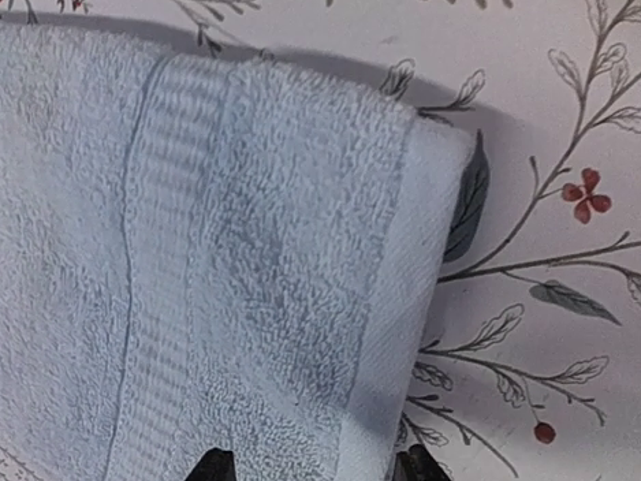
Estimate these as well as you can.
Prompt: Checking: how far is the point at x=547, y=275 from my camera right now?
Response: ~114 millimeters.

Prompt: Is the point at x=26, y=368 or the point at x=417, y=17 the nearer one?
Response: The point at x=417, y=17.

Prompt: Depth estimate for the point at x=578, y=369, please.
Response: ~115 millimeters.

